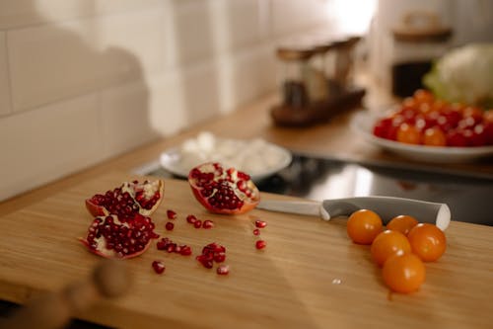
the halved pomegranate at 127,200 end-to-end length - 0.074 meters
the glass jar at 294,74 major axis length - 0.085 meters
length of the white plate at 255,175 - 0.150 meters
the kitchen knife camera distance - 1.016 meters
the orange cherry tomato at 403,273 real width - 0.032 meters
